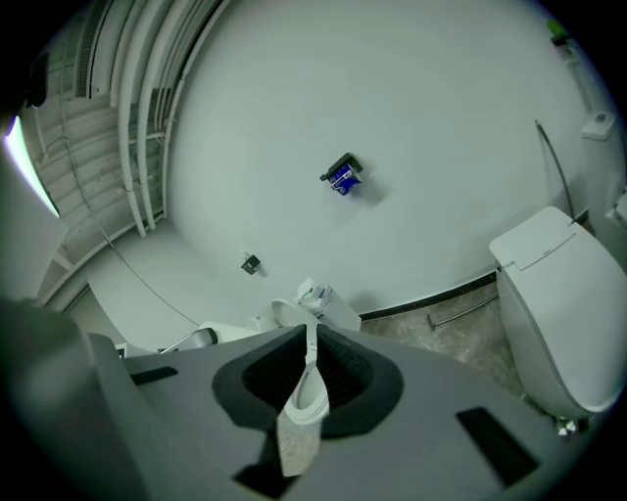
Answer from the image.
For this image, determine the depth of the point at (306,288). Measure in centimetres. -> 77.0 cm.
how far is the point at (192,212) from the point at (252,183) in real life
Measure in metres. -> 1.073 m.
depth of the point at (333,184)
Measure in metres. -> 0.597 m.
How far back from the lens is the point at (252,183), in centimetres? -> 89.6 cm.
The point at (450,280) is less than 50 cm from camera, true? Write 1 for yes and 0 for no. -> 0
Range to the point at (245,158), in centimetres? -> 80.3 cm.
